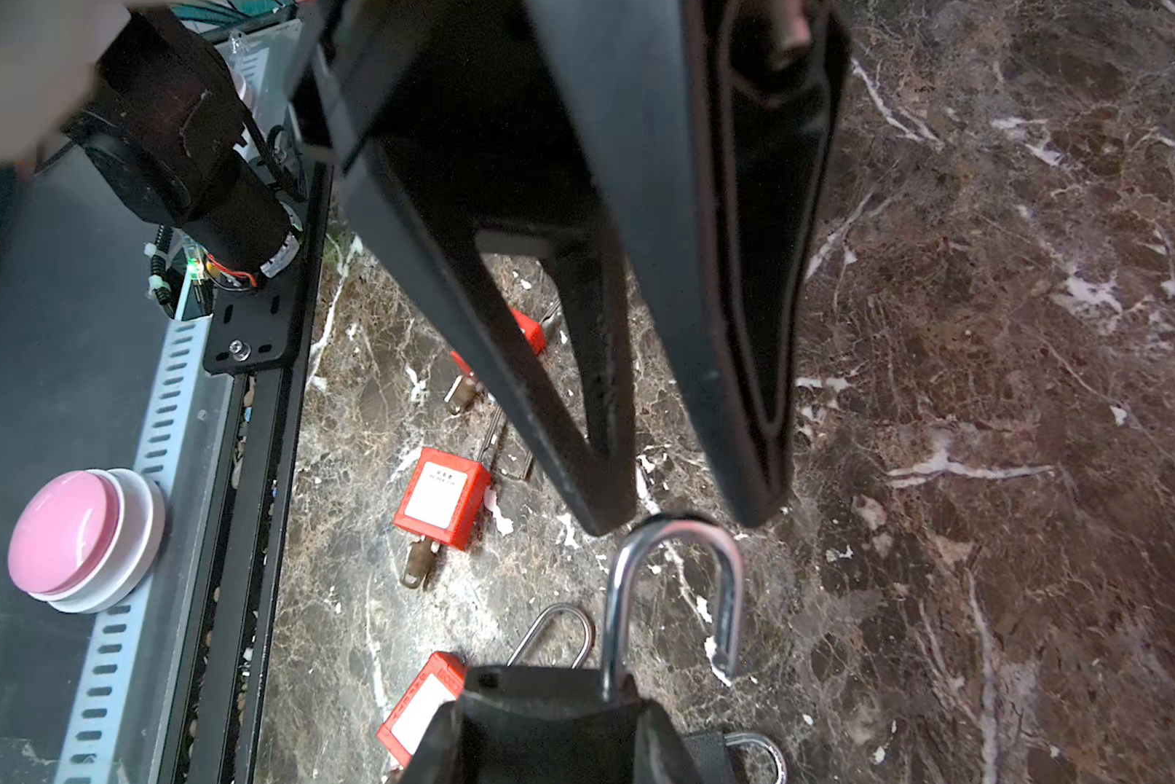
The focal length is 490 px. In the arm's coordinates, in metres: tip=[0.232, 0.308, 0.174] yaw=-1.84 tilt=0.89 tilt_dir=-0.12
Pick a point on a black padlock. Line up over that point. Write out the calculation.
Black padlock: pixel (531, 699)
Where the gripper would land: (537, 727)
Offset right in the picture ≈ 0.001 m
Offset up in the picture ≈ 0.005 m
Picture right, in the arm's axes = (cos(yaw), sin(yaw)) = (cos(-1.84), sin(-1.84)) = (-0.266, -0.964)
Picture up, in the arm's axes = (-sin(yaw), cos(yaw)) = (0.964, -0.266)
Move = offset right * picture right + offset up * picture up = 0.001 * (-0.266, -0.964) + 0.005 * (0.964, -0.266) = (0.005, -0.002) m
New position = tip + move = (0.232, 0.308) + (0.005, -0.002) = (0.237, 0.306) m
Distance to move = sqrt(0.005^2 + (-0.002)^2) = 0.005 m
Lined up before the move (within 0.02 m)? 0.005 < 0.02, so yes
